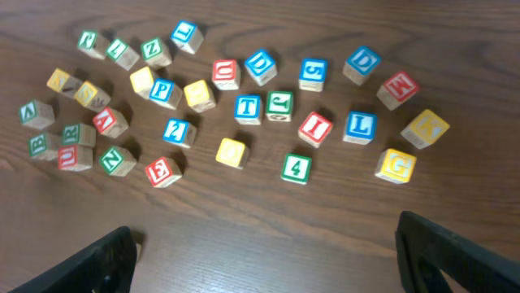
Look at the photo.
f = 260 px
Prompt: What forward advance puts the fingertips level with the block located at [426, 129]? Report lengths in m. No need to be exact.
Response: Something like 0.20 m.

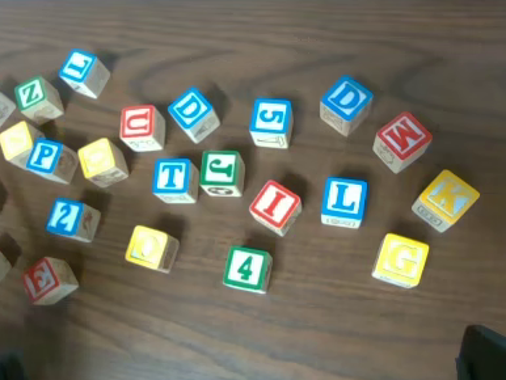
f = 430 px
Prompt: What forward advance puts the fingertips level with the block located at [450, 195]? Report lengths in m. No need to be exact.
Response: Something like 0.21 m.

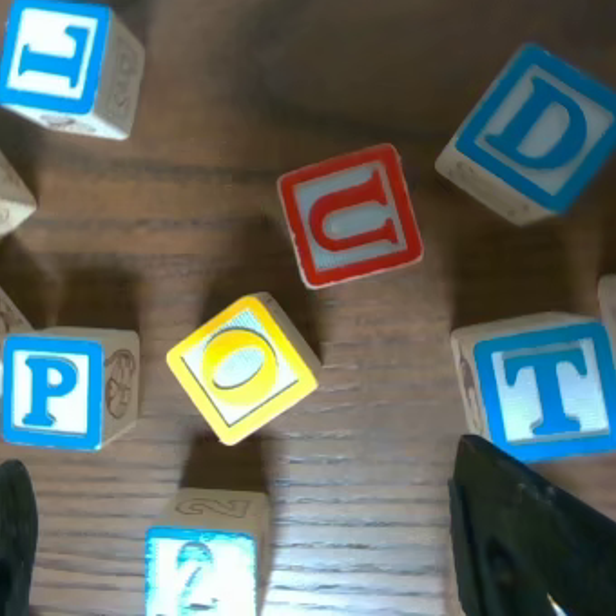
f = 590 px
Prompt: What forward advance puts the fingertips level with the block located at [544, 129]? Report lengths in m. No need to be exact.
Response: Something like 0.07 m.

